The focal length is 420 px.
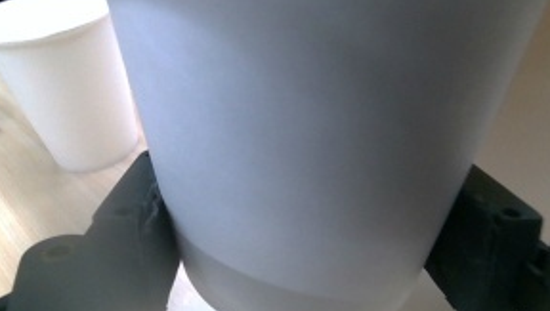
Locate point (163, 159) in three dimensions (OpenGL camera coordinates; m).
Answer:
(-0.018, -0.001, -0.065)

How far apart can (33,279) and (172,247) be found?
2.9 centimetres

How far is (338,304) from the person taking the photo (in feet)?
0.244

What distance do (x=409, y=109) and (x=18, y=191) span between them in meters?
0.261

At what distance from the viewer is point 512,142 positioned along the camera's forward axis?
12.4 centimetres

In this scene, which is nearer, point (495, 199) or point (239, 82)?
point (239, 82)

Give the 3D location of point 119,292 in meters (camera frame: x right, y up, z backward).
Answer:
(-0.027, -0.024, -0.071)

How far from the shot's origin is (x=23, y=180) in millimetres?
253

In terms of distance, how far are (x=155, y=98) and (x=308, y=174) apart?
0.023 metres

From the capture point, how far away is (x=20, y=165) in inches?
10.48

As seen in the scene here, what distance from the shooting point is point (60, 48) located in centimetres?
19.7

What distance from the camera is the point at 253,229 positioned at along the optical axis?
0.064 meters

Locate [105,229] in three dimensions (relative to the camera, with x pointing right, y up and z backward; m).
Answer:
(-0.029, -0.013, -0.069)

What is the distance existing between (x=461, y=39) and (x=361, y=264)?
0.039 meters

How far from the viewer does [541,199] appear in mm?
130

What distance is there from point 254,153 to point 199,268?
1.36 inches

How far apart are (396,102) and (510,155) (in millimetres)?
96

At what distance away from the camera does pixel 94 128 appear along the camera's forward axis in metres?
0.239

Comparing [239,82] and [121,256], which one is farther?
[121,256]

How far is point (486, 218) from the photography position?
72 millimetres
